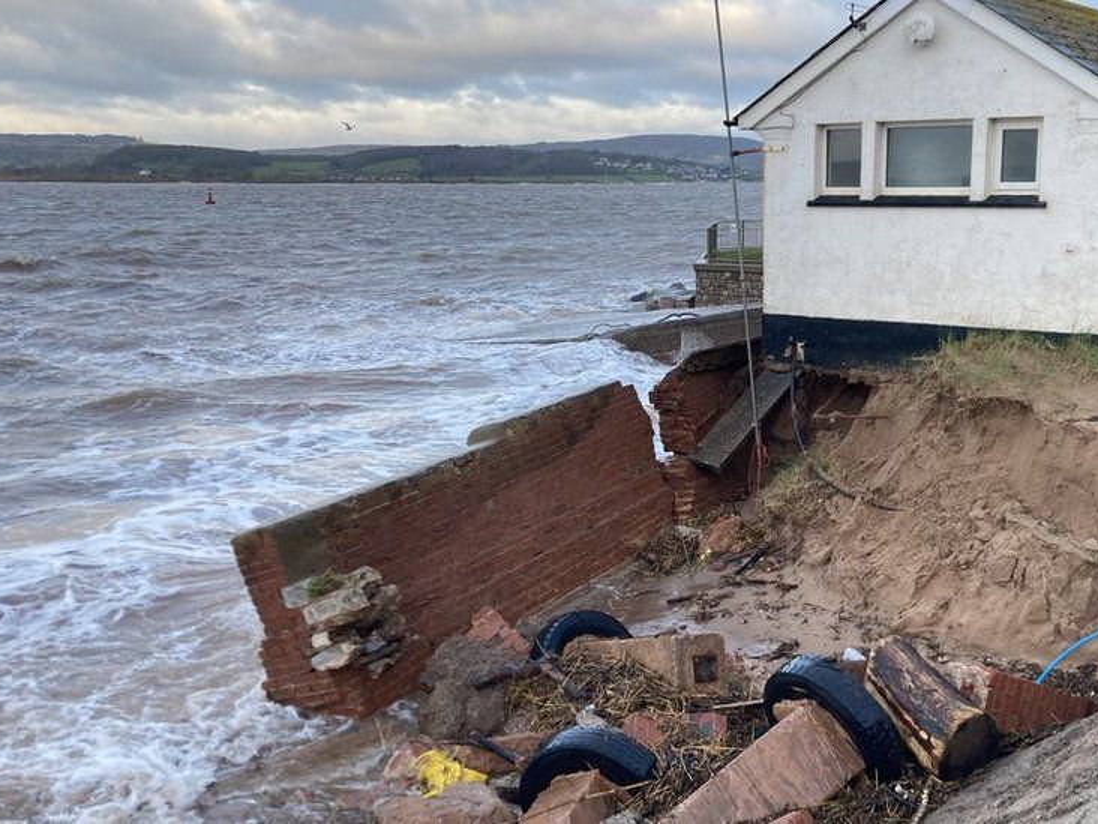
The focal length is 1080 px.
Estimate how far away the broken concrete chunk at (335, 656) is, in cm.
775.4
